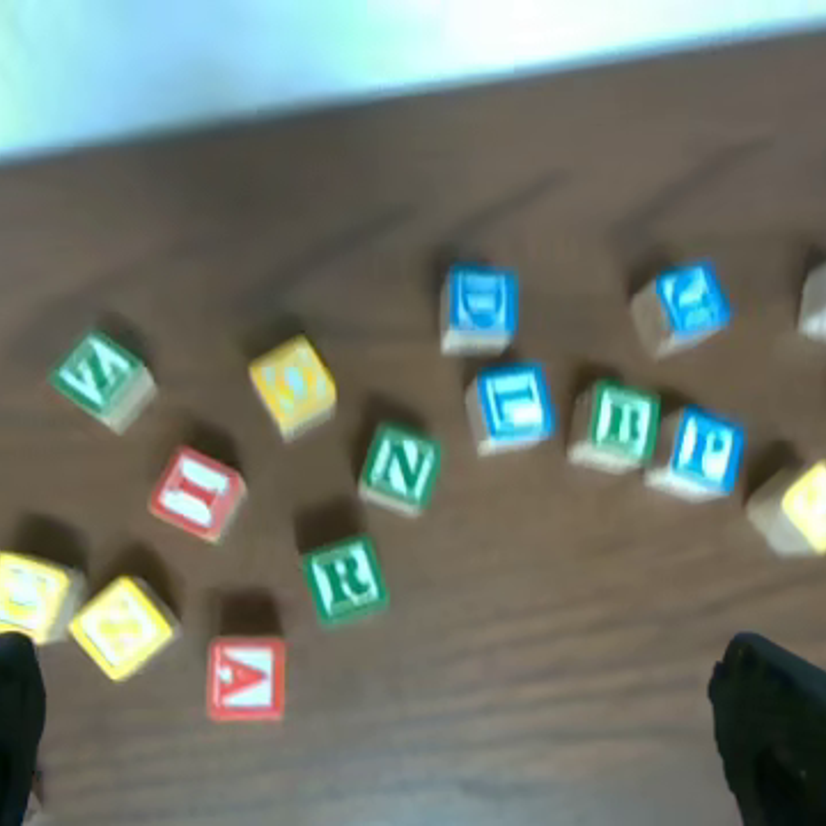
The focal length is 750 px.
[request] To get to the pale-yellow-topped wooden cube at column 28, row 597, what vertical direction in the photo does the blue-framed cube at column 512, row 409 need to move in?
[reply] down
[request] If the gripper heads right from where it is now, is it moving toward the blue-framed cube at column 512, row 409? Write 1 for yes and 0 for no.
[reply] 1
[request] Compared with the pale-yellow-topped wooden cube at column 28, row 597, is the blue-framed cube at column 512, row 409 further right or left in the photo?
[reply] right
